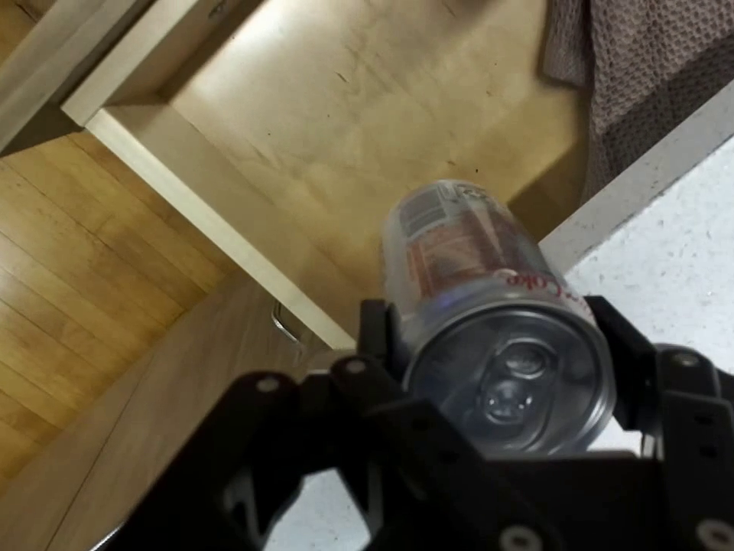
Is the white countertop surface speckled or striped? Speckled
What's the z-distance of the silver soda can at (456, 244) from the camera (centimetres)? About 15.5 cm.
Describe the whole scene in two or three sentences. A black gripper holds a silver Coke can above an open light-wood drawer. A knitted-looking brownish cloth lies at the upper right, beside a pale speckled surface. Wooden floorboards and a cabinet front with a metal handle are visible on the left.
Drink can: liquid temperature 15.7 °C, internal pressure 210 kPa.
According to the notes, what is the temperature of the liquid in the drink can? The liquid in the drink can is at 15.7 °C.
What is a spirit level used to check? A spirit level is used to check whether a surface is perfectly horizontal or vertical.
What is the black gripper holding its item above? An open wooden drawer
